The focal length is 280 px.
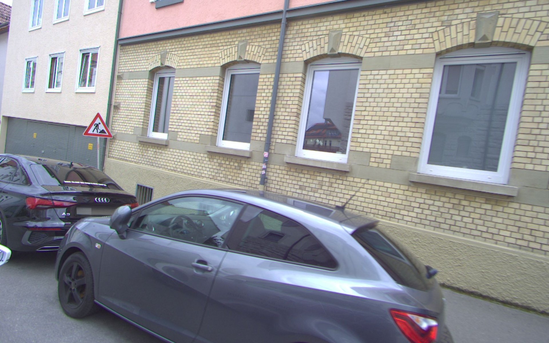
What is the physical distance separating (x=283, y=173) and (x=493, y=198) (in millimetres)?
3512

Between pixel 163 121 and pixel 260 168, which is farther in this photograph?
pixel 163 121

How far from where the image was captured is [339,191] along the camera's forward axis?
527cm

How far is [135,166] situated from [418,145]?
297 inches

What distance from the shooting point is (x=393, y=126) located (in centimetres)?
482

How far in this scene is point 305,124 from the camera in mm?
5924

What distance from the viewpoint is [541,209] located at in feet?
12.6

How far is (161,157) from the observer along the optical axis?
795cm

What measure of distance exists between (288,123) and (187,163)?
3066 millimetres

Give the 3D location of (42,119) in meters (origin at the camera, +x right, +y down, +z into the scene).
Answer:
(-9.94, -2.43, 12.01)

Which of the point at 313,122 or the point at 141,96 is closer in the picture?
the point at 141,96

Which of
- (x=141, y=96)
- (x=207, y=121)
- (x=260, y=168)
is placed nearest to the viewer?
(x=260, y=168)

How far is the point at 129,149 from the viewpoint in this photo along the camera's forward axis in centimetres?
873

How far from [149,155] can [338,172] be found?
5710mm

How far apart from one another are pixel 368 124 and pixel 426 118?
35.8 inches

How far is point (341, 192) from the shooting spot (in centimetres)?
525

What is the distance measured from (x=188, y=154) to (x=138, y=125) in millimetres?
2386

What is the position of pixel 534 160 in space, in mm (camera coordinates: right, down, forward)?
(3541, -242, 3858)

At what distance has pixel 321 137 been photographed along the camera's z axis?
1121 cm

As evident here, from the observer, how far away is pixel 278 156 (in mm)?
5947

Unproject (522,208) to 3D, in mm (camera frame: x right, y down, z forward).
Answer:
(3426, 388, 3923)

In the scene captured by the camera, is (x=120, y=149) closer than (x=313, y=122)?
Yes

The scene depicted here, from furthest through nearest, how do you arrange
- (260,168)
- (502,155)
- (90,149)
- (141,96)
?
(90,149) > (141,96) > (260,168) > (502,155)
